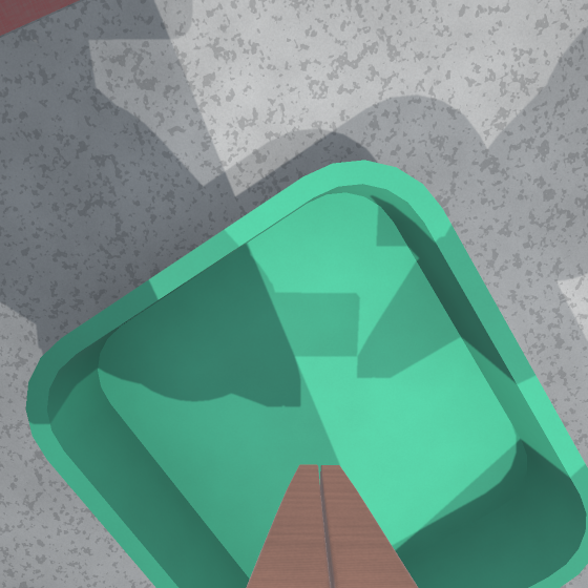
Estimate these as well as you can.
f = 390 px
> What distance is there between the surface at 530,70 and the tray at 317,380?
164 millimeters.
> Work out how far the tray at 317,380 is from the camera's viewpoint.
186 millimeters.
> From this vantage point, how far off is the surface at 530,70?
166 millimeters.
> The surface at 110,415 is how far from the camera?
182 millimeters.
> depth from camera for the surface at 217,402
187 millimeters.
